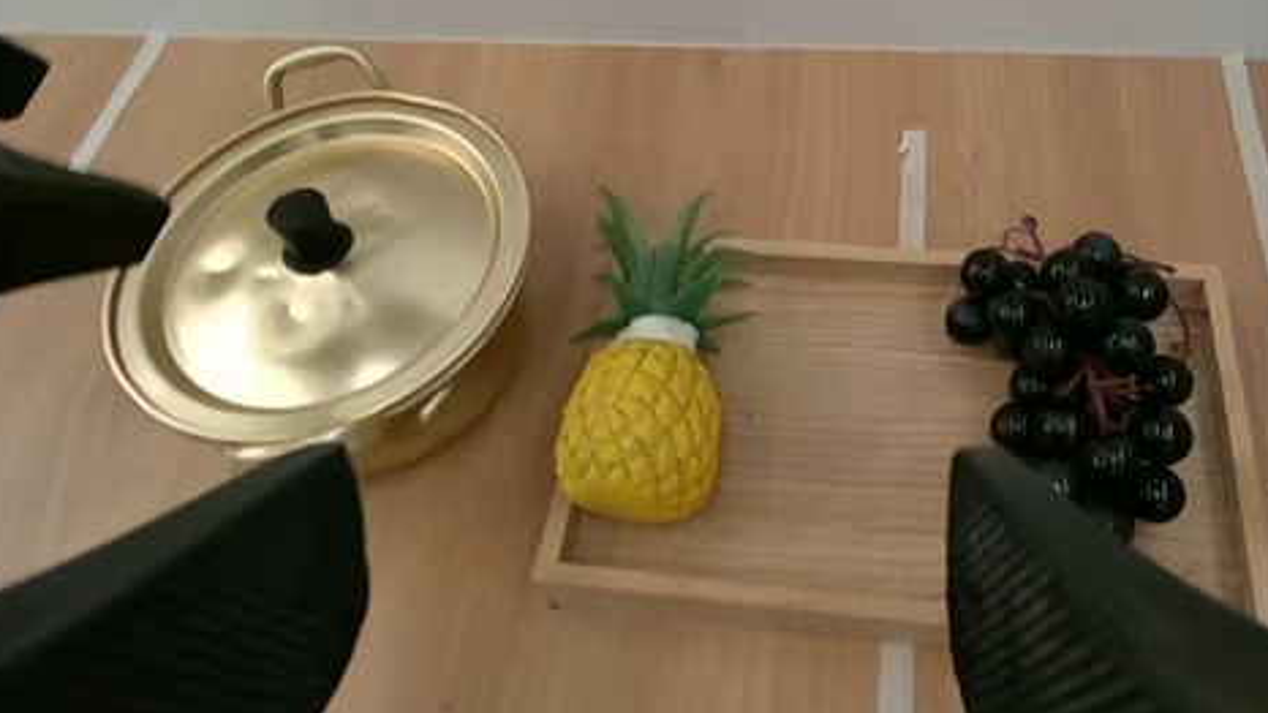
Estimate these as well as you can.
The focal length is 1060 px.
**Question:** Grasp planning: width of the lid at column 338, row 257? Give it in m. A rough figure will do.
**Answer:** 0.16 m

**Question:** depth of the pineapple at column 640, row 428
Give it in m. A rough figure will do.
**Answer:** 0.37 m

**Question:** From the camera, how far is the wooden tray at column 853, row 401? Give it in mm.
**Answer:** 434 mm

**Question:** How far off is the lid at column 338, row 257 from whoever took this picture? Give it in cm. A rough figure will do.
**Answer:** 41 cm

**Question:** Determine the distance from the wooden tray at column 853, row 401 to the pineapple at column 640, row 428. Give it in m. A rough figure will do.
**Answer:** 0.10 m

